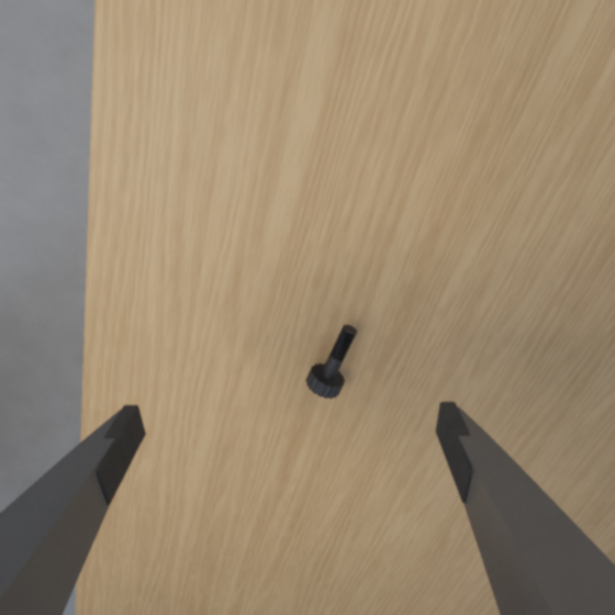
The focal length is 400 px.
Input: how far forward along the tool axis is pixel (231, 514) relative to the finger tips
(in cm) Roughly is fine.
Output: Approx. 11 cm.
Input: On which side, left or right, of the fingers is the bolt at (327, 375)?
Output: Right.
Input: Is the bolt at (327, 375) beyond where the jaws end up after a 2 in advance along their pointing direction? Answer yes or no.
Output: Yes.
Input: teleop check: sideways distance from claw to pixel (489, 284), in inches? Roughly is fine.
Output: Right by 5 in.
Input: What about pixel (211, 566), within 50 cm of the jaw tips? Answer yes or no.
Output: Yes.
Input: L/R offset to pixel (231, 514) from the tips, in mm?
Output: Left by 59 mm.
